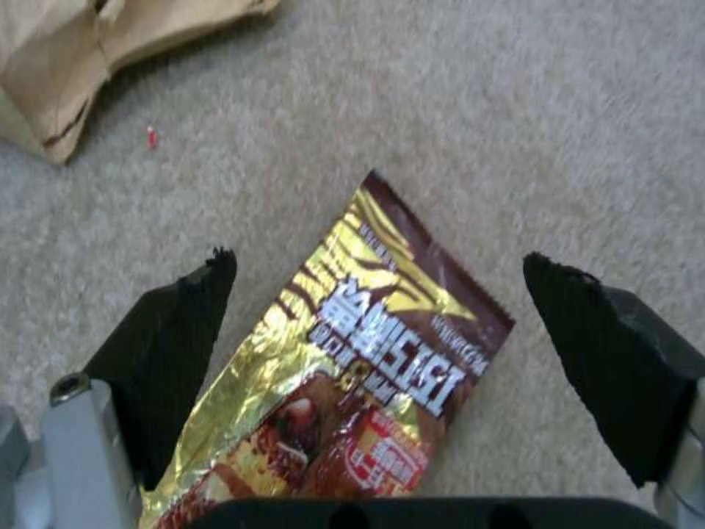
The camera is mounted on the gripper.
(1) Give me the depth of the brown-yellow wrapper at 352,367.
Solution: 13.4 cm
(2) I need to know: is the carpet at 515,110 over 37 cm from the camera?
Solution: no
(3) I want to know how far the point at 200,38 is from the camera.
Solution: 18.3 cm
